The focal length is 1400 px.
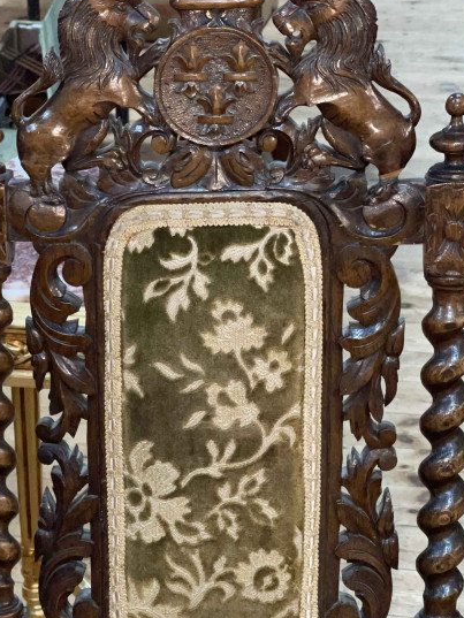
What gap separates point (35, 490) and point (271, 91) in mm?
1055

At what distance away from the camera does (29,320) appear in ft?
4.04

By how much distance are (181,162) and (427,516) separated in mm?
389

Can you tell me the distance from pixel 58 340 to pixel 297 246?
223mm

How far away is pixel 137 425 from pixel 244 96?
30 cm

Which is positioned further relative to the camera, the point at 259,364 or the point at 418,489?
the point at 418,489

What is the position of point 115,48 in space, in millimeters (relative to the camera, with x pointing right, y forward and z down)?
(-93, 1131, -209)

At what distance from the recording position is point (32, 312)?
121cm

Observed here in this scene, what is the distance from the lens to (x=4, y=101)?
11.6ft

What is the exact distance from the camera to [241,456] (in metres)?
1.22

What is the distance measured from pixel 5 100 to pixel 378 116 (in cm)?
254

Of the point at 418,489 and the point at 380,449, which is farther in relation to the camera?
the point at 418,489

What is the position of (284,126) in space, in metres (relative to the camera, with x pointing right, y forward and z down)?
(0.04, 1.15, -0.15)

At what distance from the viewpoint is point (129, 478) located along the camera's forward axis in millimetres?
1231

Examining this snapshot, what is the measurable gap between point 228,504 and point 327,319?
0.19m

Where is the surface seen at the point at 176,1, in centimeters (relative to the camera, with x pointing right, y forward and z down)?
(-4, 111, -24)

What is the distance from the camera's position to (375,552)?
1.27m

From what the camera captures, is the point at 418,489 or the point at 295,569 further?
the point at 418,489

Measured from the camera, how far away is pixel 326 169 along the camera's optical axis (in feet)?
3.82

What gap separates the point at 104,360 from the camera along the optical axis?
1204 millimetres

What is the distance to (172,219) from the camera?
3.81 feet
